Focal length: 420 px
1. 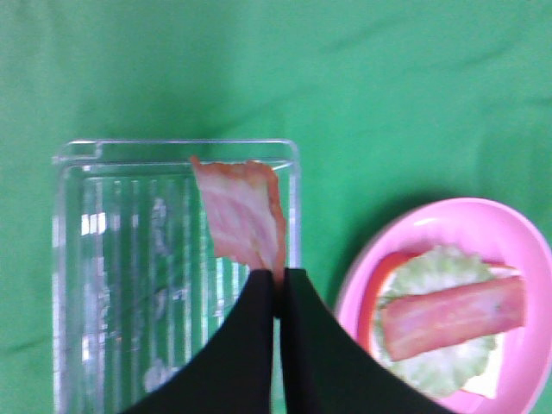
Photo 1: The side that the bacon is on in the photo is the right.
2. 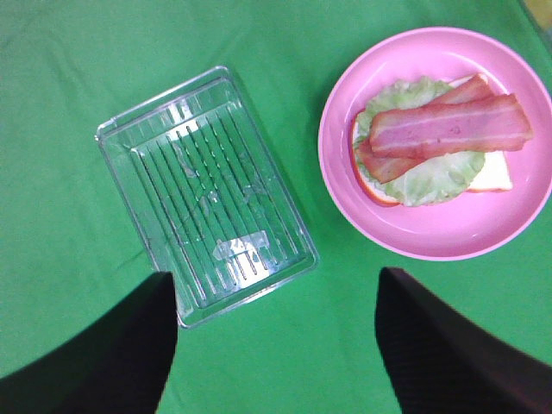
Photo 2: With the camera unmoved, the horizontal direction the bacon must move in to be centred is left.
